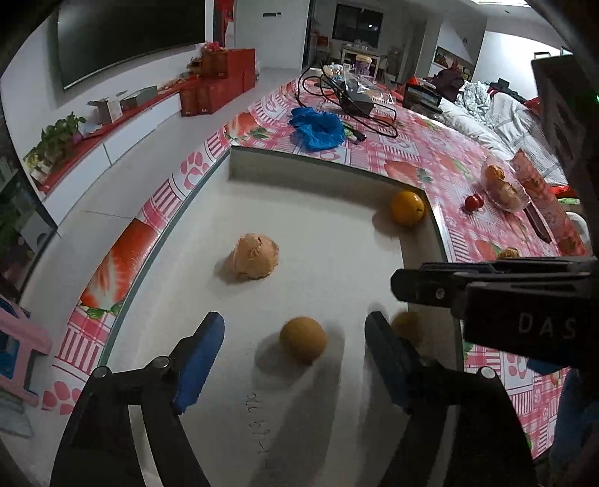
Moving from the pale peeled fruit located at <255, 261> to the orange located at <407, 207>, does the horizontal pixel coordinate increase?
Answer:
yes
Which way should I push the pale peeled fruit located at <255, 261> to get it closer to the orange located at <407, 207>: right or left, from the camera's view?
Answer:
right
Suppose someone stood far beyond both objects, looking straight back toward the camera. Which would be nearer to them, the round brown fruit located at <302, 339> or the orange located at <407, 207>?
Answer:
the orange
Cropping away the upper part of the picture bit by bit, which of the pale peeled fruit located at <255, 261> or the round brown fruit located at <302, 339> is the last to remain?
Answer:
the round brown fruit
